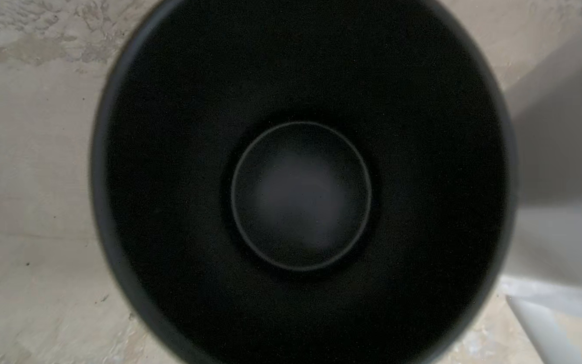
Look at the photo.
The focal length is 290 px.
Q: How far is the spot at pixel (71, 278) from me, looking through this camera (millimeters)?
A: 161 mm
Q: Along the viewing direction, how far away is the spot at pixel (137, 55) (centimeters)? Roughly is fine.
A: 6 cm
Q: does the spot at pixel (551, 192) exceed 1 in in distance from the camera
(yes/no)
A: Yes
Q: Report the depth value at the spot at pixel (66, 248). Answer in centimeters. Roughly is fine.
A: 16 cm
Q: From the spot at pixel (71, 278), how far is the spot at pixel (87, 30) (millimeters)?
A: 138 mm
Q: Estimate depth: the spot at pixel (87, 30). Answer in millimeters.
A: 189 mm
